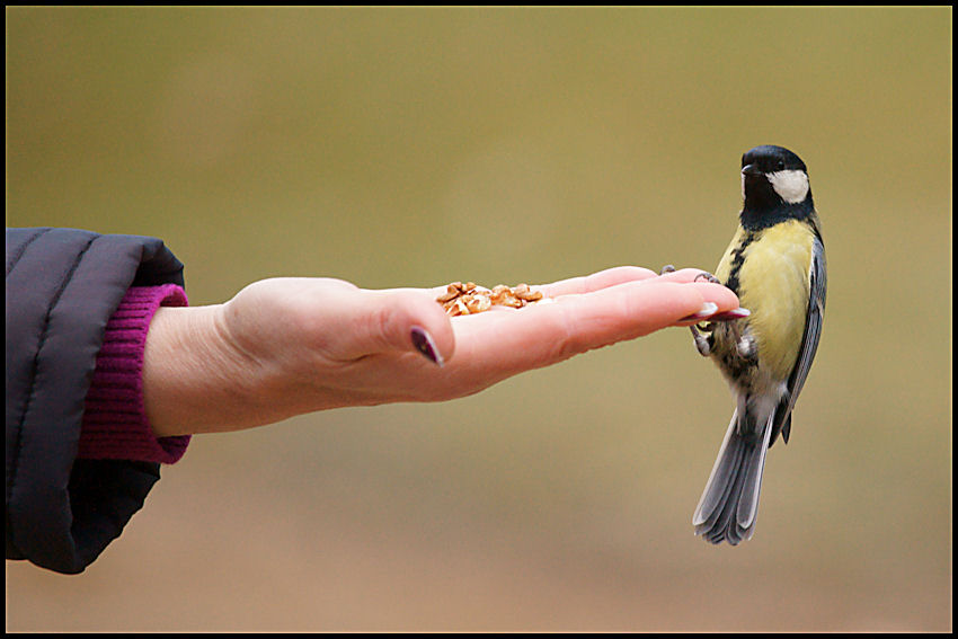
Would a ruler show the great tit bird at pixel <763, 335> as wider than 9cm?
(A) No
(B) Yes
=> (A) No
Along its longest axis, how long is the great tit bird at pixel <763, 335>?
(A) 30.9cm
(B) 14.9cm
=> (B) 14.9cm
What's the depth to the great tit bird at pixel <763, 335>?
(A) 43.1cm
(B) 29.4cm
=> (A) 43.1cm
